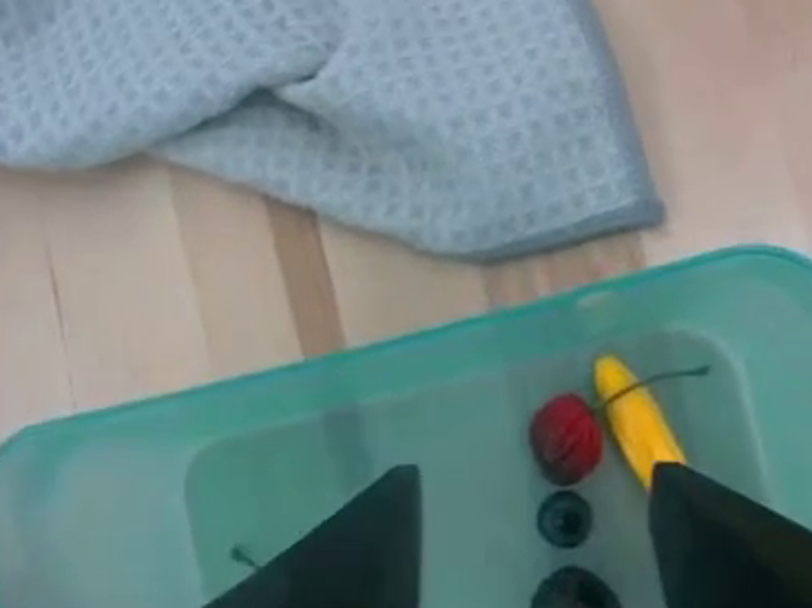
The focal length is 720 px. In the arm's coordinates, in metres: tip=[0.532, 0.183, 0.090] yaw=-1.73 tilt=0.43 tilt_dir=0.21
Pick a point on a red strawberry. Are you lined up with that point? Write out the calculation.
Red strawberry: pixel (567, 434)
Going straight down, the gripper lands at: (559, 449)
Error right in the image ≈ 0.002 m
Error up in the image ≈ 0.004 m
Image right, in the arm's axes = (cos(yaw), sin(yaw)) = (cos(-1.73), sin(-1.73)) = (-0.159, -0.987)
Image up, in the arm's axes = (-sin(yaw), cos(yaw)) = (0.987, -0.159)
Move = error right × image right + error up × image up = 0.002 × (-0.159, -0.987) + 0.004 × (0.987, -0.159) = (0.004, -0.003) m
Target = tip + move = (0.532, 0.183) + (0.004, -0.003) = (0.536, 0.180) m
Distance to move = √(0.004² + (-0.003)²) = 0.005 m
Lined up (within 0.02 m)? 0.005 < 0.02, so yes
